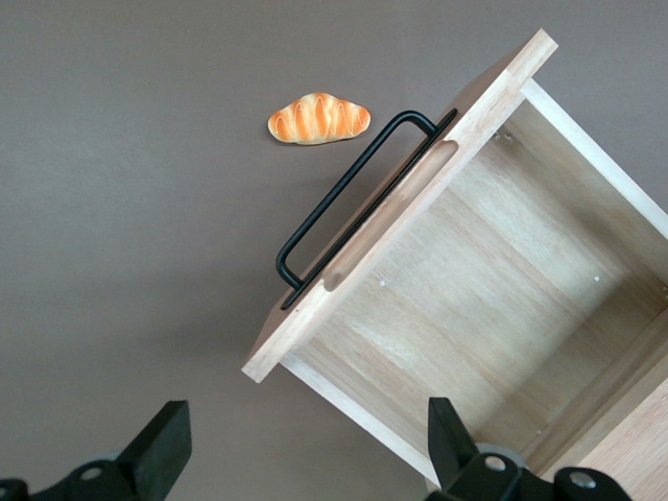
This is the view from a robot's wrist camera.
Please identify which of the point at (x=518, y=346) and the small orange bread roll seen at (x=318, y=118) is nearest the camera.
The point at (x=518, y=346).
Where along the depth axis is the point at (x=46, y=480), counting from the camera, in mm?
621 millimeters.
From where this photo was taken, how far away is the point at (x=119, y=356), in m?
0.585 meters.
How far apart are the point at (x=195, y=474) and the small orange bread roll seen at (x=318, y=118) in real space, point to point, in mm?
561 millimeters.
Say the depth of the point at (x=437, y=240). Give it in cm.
39.0 centimeters.
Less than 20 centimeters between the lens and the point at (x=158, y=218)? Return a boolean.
False
